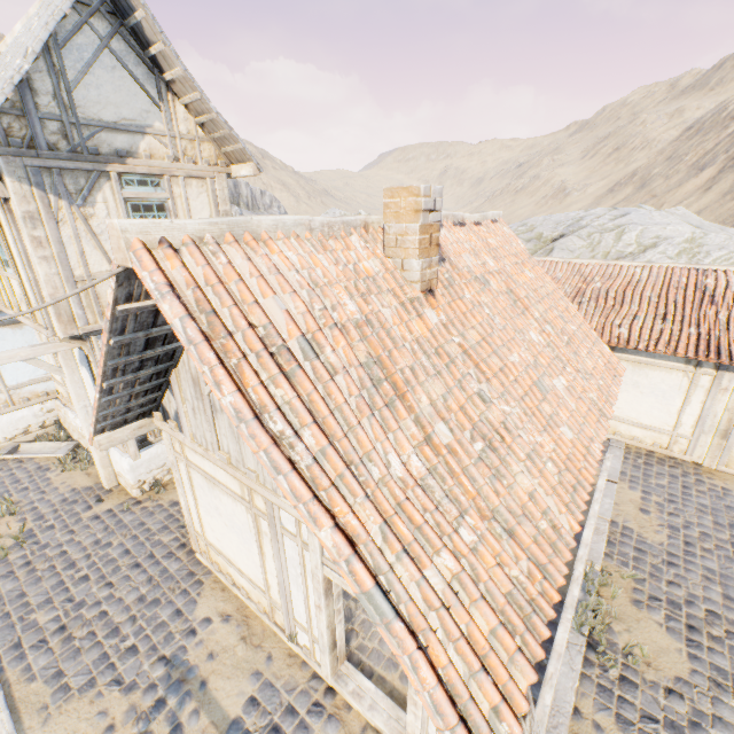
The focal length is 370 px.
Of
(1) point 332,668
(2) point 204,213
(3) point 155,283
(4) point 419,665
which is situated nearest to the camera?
(4) point 419,665

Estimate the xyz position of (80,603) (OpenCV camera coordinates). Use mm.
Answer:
(-4894, 4051, 6277)

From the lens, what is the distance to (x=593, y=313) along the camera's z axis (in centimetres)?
995

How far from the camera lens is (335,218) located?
4.18 metres

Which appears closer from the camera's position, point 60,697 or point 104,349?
point 104,349

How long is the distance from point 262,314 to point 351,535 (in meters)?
1.77

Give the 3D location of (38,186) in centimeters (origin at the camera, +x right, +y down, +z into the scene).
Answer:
(-552, -304, 617)

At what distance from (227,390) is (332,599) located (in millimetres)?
3534

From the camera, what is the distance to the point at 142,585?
6.57 meters

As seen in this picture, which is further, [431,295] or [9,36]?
[9,36]

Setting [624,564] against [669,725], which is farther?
[624,564]

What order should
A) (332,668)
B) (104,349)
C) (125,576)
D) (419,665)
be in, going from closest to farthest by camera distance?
(419,665) → (104,349) → (332,668) → (125,576)

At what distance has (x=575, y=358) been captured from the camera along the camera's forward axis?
644 cm

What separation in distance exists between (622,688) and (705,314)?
839cm

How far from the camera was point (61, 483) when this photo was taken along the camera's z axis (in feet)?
29.9

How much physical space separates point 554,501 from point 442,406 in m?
1.64

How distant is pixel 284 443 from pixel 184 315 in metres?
1.12

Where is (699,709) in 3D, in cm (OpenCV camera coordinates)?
(437, 451, 483)

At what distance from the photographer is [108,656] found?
5.52m

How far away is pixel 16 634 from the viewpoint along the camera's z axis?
5.82 m

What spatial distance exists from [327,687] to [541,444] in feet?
14.7

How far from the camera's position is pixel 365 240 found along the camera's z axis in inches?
178

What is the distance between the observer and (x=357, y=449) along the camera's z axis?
285 cm
